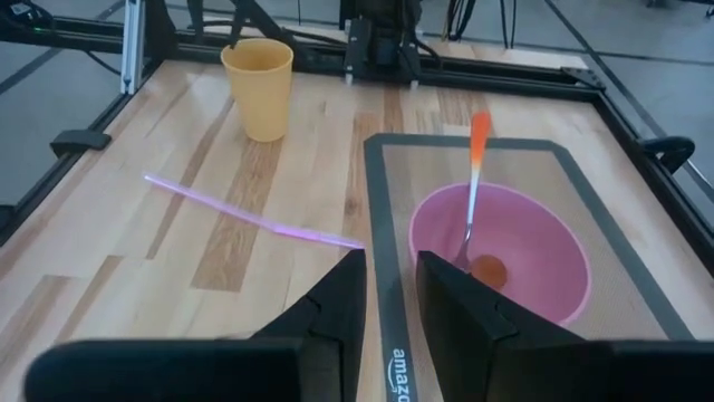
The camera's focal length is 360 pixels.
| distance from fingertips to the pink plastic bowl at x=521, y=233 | 11.2 inches |
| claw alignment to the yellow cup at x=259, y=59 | left by 5.2 inches; up by 2.6 inches |
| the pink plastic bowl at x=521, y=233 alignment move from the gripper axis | right by 5.8 inches; down by 3.7 inches |
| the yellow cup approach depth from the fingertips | 15.0 inches |
